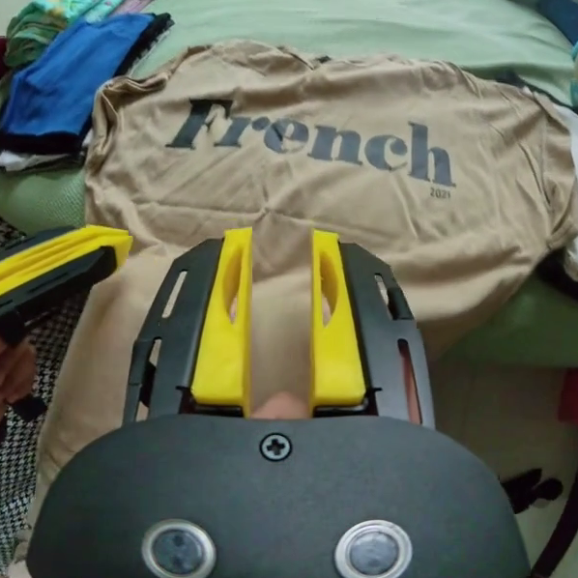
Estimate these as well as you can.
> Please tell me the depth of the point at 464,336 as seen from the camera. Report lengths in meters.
0.252 m.
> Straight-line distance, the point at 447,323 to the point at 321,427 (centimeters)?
23.9 cm.
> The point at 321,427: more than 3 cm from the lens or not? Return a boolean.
True
